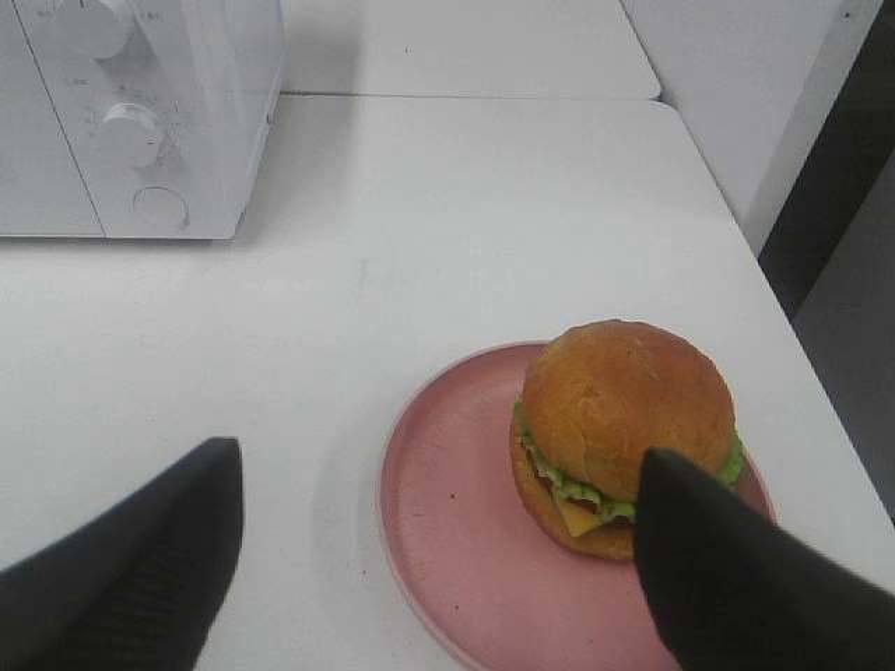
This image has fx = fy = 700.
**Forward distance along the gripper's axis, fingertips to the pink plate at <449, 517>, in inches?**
8.2in

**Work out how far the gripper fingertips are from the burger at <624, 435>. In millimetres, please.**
210mm

